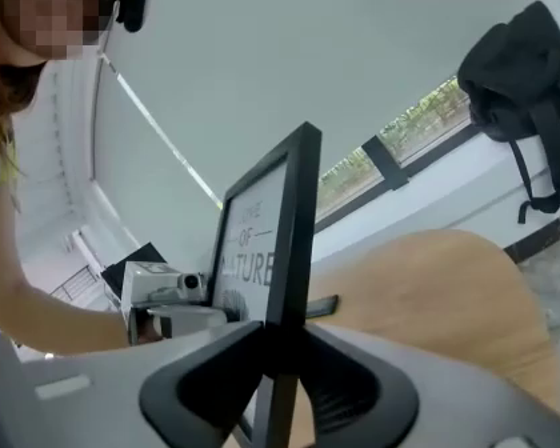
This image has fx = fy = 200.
Length of the straight line joining the surface at (272,142) and the surface at (391,198)? Roughly is fine. Answer: About 546 millimetres.
Length of the straight line joining the surface at (422,155) and the surface at (263,99)? Roughly is fine. Answer: About 678 millimetres.
Length of the straight line joining the surface at (430,134) and the surface at (248,79)? Roughly is fine. Answer: About 771 millimetres.
